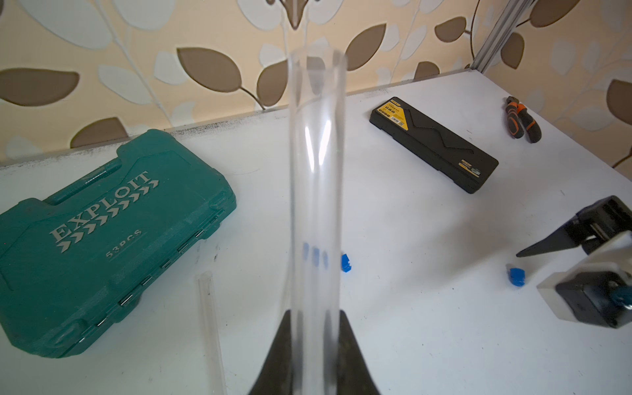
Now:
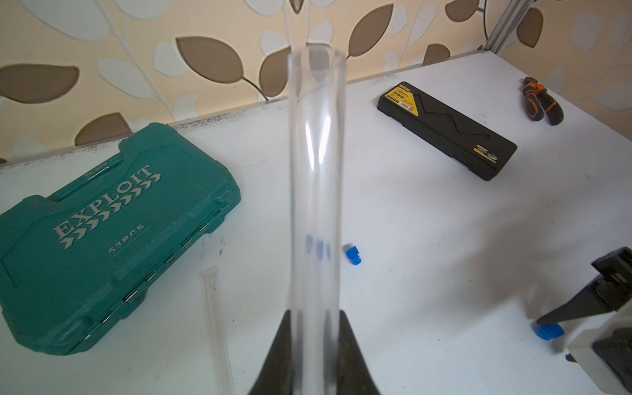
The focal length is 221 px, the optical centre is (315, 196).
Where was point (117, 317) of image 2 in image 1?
[111, 321]
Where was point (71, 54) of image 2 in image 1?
[73, 60]
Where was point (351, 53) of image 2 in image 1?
[345, 68]
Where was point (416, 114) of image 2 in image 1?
[406, 128]
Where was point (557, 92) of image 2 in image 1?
[537, 111]
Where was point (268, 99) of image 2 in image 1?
[264, 108]
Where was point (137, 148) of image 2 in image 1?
[136, 154]
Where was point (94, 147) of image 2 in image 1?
[91, 150]
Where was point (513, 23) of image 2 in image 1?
[497, 46]
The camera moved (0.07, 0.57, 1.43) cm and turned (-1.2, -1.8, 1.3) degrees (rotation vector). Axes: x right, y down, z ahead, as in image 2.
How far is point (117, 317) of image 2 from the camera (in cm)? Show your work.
In image 1: (111, 321)
Lens distortion: small, but non-square pixels can throw off triangulation
Depth by eye ≈ 23.9 cm
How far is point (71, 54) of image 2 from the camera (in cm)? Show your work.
In image 1: (73, 60)
Lens distortion: small, but non-square pixels can throw off triangulation
Depth by eye ≈ 32.5 cm
